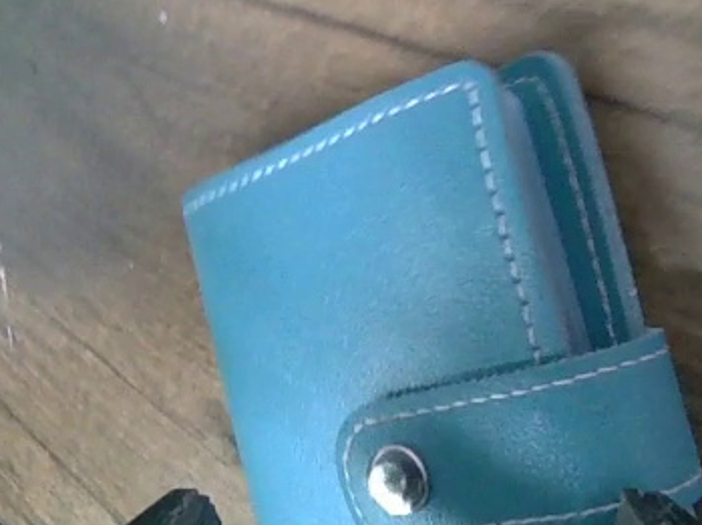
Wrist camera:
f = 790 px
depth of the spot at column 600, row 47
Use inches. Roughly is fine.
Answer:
Close to 4 inches.
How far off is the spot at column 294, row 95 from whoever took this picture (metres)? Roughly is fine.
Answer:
Somewhere near 0.15 metres.
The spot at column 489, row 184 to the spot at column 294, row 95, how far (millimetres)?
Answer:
I'd say 62 millimetres.
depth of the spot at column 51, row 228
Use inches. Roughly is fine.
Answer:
About 9 inches.
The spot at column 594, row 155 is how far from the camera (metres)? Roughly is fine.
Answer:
I'd say 0.10 metres.
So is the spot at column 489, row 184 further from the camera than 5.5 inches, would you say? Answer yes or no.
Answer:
No
